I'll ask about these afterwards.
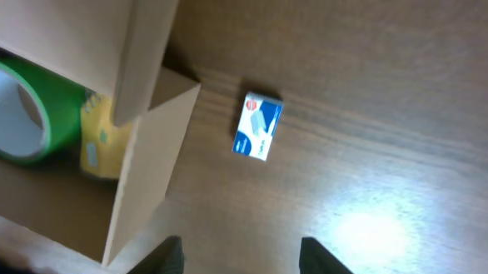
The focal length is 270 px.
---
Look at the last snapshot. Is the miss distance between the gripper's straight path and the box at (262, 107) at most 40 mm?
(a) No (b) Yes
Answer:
(b)
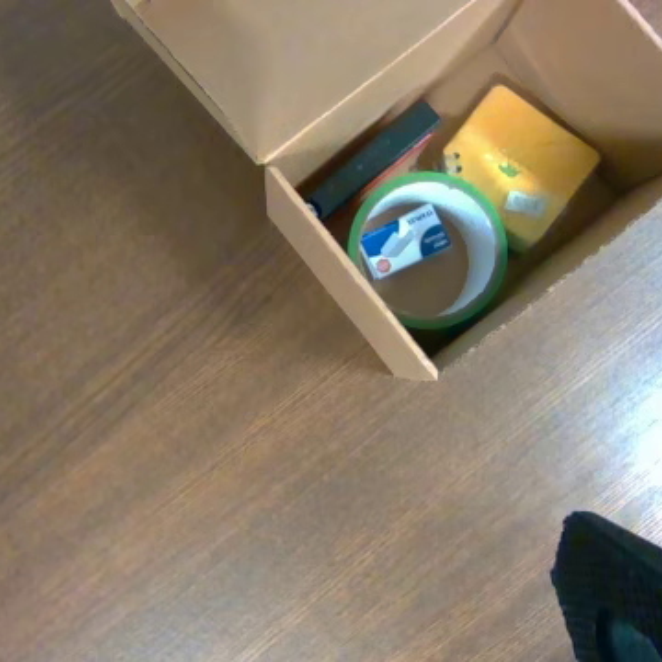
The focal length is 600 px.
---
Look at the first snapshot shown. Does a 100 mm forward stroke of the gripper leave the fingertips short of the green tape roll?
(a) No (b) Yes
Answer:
(b)
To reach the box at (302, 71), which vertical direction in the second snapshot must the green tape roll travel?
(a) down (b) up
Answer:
(b)
